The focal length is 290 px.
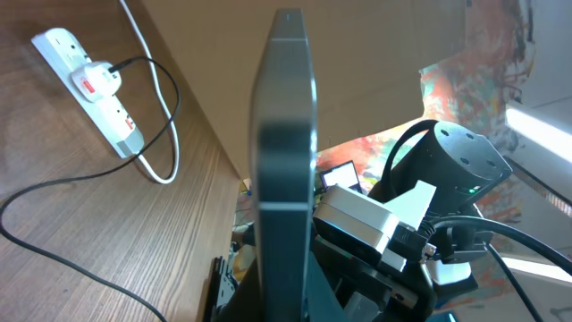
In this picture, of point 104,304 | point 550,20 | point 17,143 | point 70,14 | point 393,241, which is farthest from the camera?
point 550,20

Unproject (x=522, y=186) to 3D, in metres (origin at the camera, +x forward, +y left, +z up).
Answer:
(2.740, -2.253, -0.235)

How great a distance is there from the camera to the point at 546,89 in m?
2.34

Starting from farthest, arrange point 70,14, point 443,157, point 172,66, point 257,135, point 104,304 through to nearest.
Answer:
point 172,66, point 70,14, point 104,304, point 443,157, point 257,135

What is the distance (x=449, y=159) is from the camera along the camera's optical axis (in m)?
0.20

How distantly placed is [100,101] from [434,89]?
2.43 meters

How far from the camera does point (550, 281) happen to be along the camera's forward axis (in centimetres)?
285.3

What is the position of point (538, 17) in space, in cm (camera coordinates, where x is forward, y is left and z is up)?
(207.5, -181.9, 104.3)

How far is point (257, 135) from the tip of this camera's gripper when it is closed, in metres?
0.06

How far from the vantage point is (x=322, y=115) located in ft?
2.96

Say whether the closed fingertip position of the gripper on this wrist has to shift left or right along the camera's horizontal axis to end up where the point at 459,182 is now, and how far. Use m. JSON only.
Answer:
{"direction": "right", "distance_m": 0.120}

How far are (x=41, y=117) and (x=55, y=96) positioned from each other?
4.6cm

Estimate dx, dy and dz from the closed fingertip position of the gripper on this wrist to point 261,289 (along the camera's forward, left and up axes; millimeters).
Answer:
(-34, 4, 7)

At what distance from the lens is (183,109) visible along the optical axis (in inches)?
29.76

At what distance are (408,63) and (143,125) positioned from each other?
71.9cm

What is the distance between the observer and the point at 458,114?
241.9 cm

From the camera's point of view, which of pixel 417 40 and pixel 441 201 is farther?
pixel 417 40

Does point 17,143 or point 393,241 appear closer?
point 393,241

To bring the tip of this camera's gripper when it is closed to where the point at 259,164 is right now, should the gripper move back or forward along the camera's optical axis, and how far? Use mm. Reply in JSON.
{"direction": "back", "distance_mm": 49}

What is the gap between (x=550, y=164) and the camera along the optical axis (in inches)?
94.82

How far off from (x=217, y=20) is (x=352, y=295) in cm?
75.6

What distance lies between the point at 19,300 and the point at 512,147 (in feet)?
10.80

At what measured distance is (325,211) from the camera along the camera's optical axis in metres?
0.16

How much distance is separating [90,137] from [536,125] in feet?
8.78

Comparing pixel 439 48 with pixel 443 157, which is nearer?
pixel 443 157

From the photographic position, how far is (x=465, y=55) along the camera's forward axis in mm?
2181

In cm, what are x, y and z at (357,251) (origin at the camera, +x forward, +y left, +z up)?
(16.0, -3.9, -5.0)
